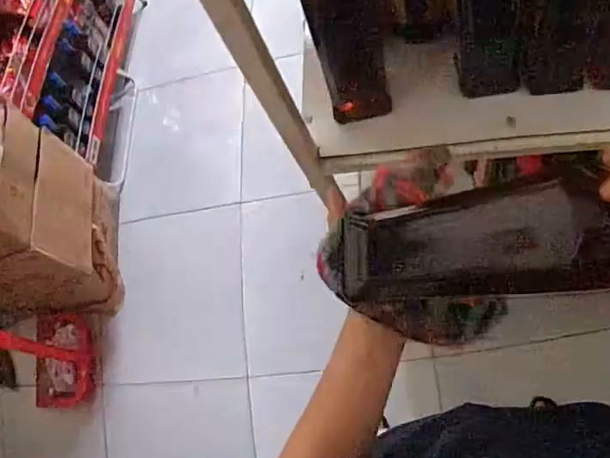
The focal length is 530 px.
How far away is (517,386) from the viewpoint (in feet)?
3.909

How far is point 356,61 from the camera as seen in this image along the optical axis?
1.474 feet

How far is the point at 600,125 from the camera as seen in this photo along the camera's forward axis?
468mm

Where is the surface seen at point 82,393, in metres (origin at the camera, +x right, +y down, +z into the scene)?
(-0.693, 0.473, 1.442)

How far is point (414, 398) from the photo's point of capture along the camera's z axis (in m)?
1.204

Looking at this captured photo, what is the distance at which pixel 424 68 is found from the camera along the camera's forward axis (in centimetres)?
50.8

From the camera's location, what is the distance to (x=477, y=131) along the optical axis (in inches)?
19.47

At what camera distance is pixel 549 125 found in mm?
476

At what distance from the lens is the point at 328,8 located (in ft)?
1.312

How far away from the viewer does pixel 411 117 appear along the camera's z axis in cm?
50.6
